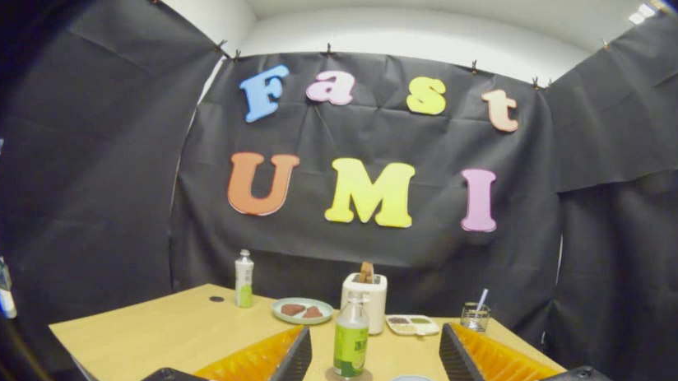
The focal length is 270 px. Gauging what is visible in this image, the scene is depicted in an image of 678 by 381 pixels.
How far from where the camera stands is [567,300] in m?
0.708

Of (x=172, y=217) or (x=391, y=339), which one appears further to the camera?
(x=172, y=217)

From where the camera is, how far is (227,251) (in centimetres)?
100.0

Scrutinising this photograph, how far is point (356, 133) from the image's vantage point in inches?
43.52

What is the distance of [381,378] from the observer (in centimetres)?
37.2

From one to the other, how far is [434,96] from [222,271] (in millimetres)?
1294

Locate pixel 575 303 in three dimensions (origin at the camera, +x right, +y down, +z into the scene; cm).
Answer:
(96.1, 50.4, 65.5)

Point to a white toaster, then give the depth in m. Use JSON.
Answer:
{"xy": [372, 292], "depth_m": 0.632}

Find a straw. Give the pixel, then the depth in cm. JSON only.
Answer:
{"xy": [483, 298], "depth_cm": 66.5}

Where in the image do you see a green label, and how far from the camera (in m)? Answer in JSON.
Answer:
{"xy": [351, 344], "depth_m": 0.393}

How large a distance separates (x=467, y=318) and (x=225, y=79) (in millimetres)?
1631

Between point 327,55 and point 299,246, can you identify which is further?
point 327,55

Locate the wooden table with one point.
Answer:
(167, 332)

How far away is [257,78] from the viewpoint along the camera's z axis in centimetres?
122.6

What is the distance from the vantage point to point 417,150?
1.065m

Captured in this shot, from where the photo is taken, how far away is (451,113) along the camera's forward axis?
3.618ft

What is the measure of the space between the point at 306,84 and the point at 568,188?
1.360 metres

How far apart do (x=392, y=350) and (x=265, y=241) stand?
672 millimetres

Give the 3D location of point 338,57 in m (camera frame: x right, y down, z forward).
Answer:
(-0.034, -0.814, 1.237)

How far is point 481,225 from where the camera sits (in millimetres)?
940

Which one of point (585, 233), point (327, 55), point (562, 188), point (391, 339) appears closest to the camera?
point (391, 339)

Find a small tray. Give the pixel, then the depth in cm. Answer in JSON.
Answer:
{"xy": [412, 323], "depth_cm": 68.0}
